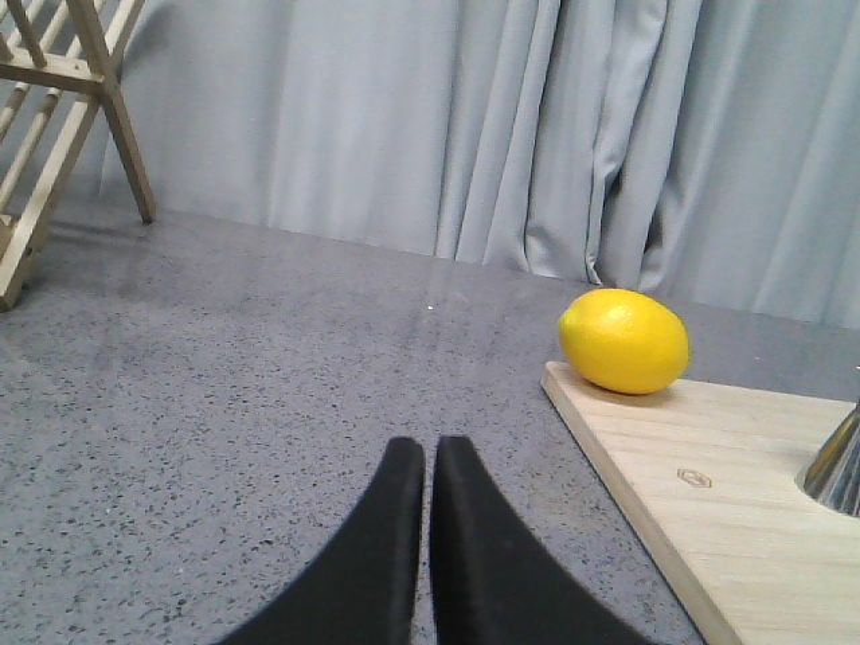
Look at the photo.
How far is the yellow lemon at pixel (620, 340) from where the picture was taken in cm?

39.3cm

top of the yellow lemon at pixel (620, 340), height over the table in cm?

8.0cm

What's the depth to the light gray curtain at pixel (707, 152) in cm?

75.8cm

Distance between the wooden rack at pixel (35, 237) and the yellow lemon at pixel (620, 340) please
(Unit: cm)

37.9cm

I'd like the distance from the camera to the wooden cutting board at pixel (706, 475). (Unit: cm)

34.5cm

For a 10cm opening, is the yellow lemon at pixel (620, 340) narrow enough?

yes

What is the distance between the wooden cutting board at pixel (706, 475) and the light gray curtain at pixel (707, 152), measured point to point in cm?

51.5cm

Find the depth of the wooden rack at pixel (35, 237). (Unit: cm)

43.7cm

